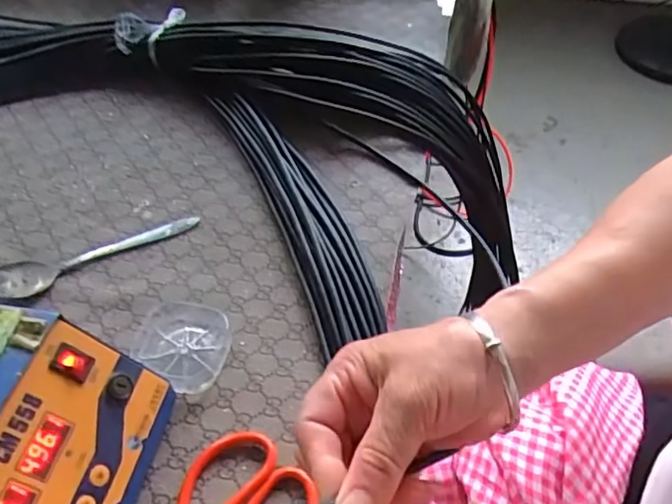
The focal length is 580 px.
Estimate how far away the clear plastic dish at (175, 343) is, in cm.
39.5
